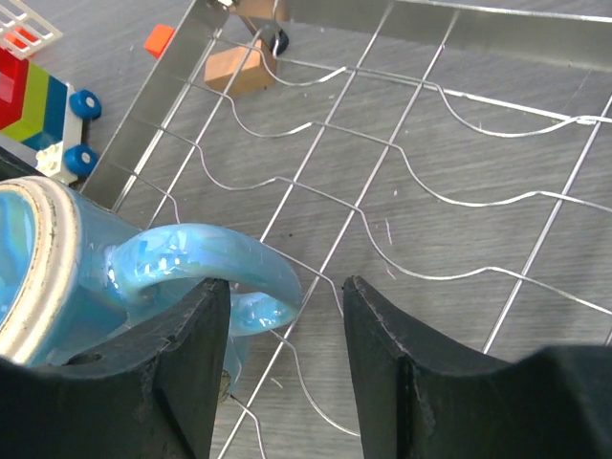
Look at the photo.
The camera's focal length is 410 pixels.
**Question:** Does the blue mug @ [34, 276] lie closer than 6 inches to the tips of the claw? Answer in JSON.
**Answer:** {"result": true}

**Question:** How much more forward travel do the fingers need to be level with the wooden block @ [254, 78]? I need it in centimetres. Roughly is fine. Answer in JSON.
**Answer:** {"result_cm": 21}

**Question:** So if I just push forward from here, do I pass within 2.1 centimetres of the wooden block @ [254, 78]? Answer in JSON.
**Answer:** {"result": false}

